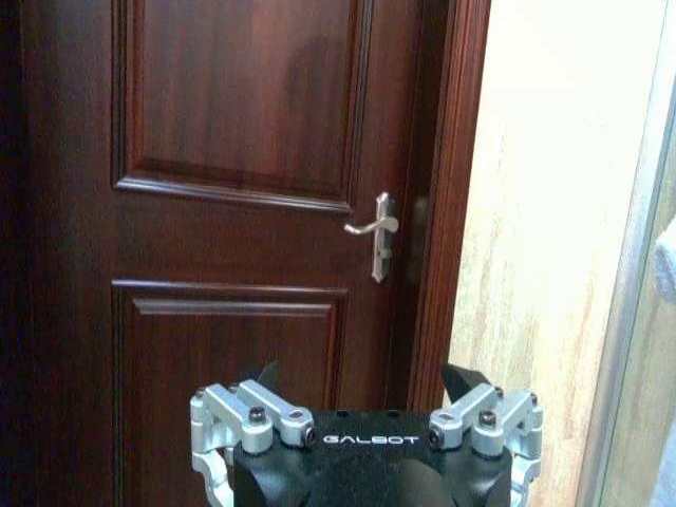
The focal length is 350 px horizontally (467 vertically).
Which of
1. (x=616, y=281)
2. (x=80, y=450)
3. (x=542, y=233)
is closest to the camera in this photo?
(x=80, y=450)

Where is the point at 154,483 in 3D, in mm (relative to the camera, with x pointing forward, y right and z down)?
(690, -385, 346)

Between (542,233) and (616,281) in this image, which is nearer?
(542,233)

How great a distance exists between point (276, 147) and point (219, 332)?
296 millimetres

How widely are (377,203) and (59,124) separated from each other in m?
0.573

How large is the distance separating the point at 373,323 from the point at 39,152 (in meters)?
0.651

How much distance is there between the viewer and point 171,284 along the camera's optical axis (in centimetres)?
63.7

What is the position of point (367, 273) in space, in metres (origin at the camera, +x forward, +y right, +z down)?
(0.756, 0.052, 0.026)

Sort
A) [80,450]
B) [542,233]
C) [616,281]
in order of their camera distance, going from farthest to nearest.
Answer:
[616,281] > [542,233] > [80,450]

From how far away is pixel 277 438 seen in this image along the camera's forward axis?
135 mm

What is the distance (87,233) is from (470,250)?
0.724 metres

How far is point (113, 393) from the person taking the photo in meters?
0.636

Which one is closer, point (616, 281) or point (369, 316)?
point (369, 316)

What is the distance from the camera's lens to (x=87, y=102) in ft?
1.836

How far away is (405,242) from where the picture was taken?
0.749m

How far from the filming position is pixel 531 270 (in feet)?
2.561

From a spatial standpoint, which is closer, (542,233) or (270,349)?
(270,349)

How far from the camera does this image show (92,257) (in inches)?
23.29

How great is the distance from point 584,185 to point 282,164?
27.39 inches

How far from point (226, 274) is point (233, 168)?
153 millimetres

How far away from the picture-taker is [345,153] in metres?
0.709

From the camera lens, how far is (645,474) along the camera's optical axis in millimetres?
867

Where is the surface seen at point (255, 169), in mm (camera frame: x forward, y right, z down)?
(657, -170, -126)
